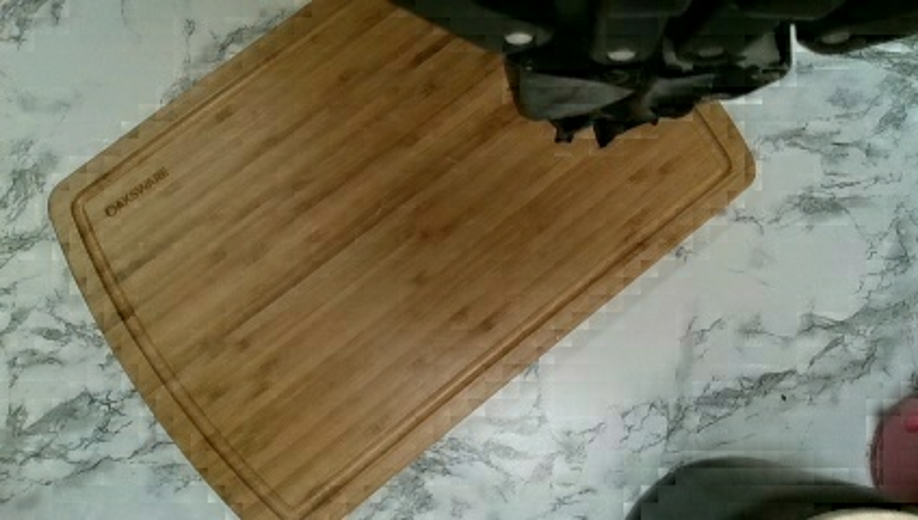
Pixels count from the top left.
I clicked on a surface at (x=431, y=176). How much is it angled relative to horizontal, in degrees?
2

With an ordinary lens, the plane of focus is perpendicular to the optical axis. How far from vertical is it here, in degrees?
80

